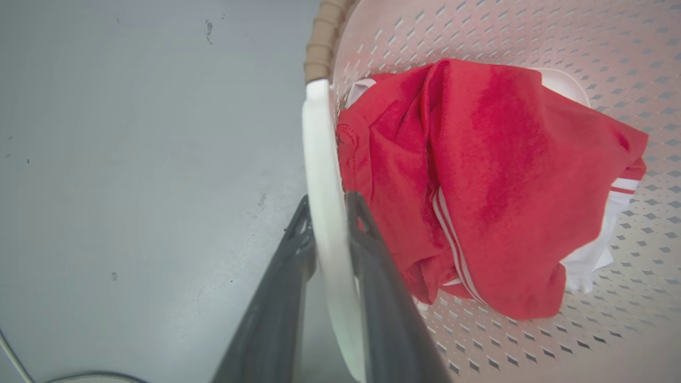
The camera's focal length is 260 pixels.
Need depth of pixel (x=62, y=273) from the camera. Answer: 15.7 inches
Using depth, how far is pixel (x=62, y=273) from pixel (x=172, y=239)? Answer: 7.6 inches
quick q: pixel (x=150, y=185) under 37 inches from the cam? Answer yes or no. Answer: yes
How far does the camera sit from pixel (x=172, y=239)? Answer: 16.1 inches
Depth to pixel (x=183, y=88), please. Answer: 17.4 inches
Find the distance between pixel (x=148, y=63) and the camera. Answer: 17.3 inches
